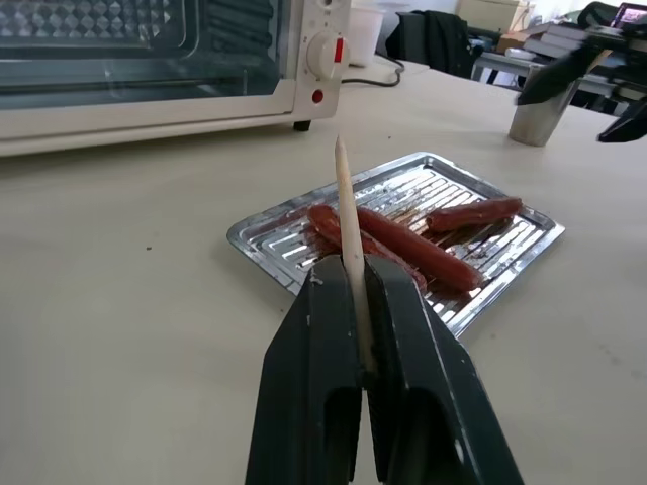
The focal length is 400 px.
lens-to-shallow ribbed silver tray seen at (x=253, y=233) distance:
243 mm
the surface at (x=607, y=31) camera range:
324 mm
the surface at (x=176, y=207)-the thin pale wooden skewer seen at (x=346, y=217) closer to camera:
the thin pale wooden skewer seen at (x=346, y=217)
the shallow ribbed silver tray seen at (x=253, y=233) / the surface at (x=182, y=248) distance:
42 mm
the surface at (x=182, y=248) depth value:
232 mm
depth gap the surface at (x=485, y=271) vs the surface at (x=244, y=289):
43 mm
